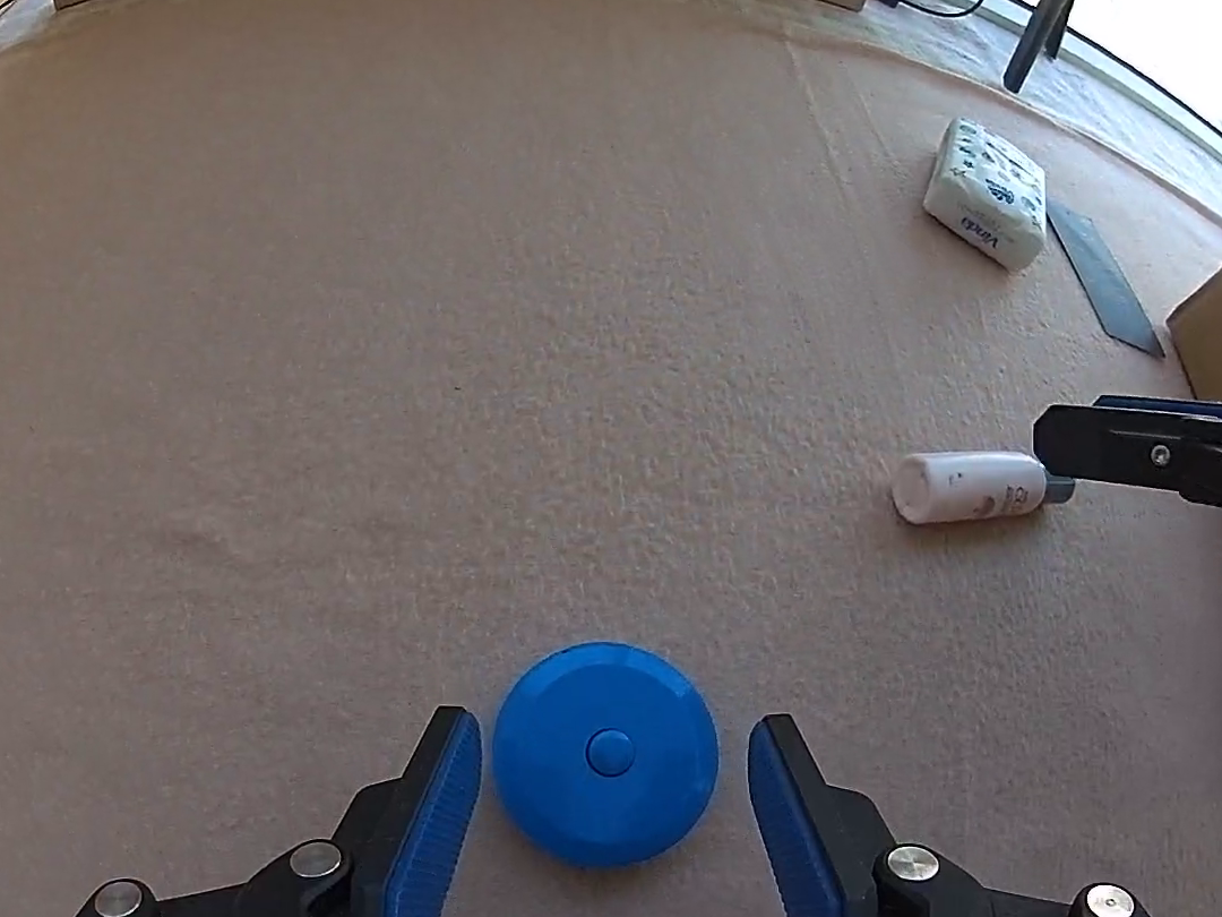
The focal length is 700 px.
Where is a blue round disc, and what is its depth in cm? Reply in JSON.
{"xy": [601, 738], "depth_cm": 14.7}
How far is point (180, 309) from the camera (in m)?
0.181
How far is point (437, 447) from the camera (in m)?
0.180
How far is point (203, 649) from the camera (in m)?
0.150
